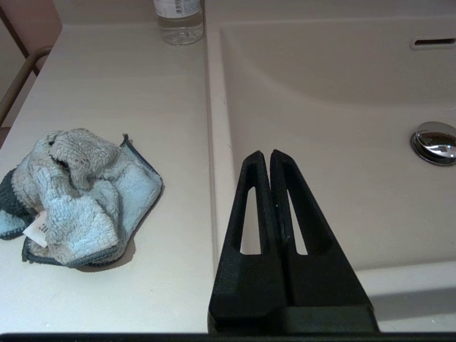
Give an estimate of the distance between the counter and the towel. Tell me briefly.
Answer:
Going straight from the counter to the towel covers 19.2 centimeters.
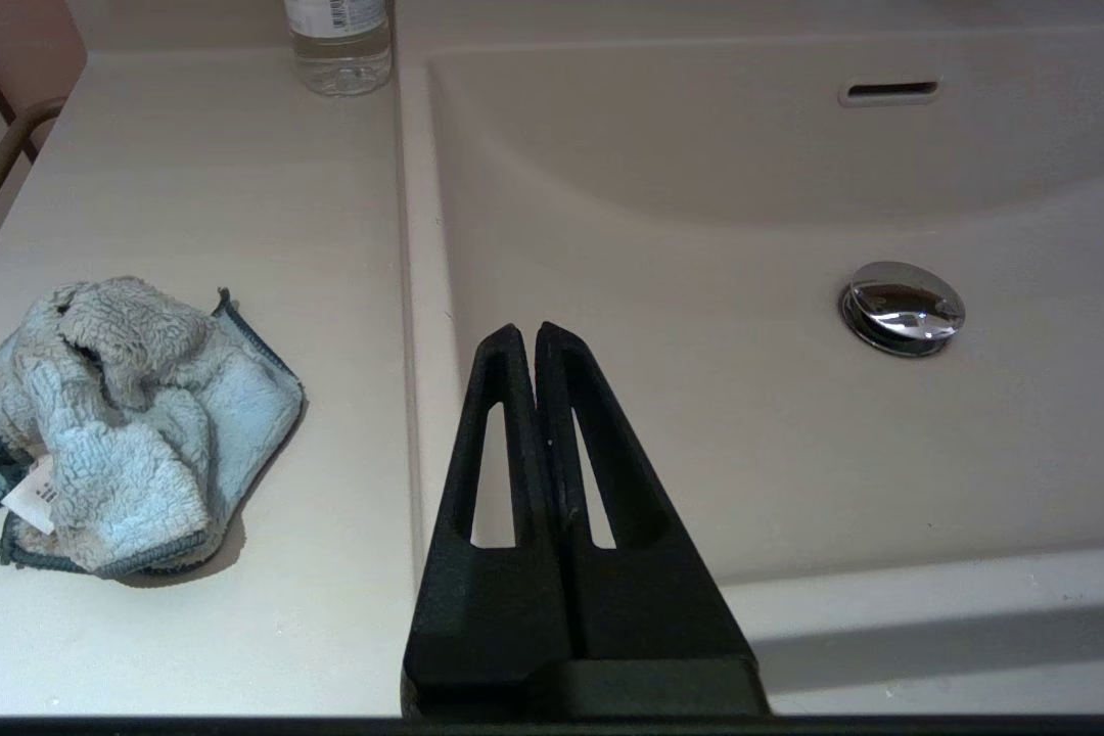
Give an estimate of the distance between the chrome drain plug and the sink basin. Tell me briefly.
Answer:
Going straight from the chrome drain plug to the sink basin covers 16.1 centimeters.
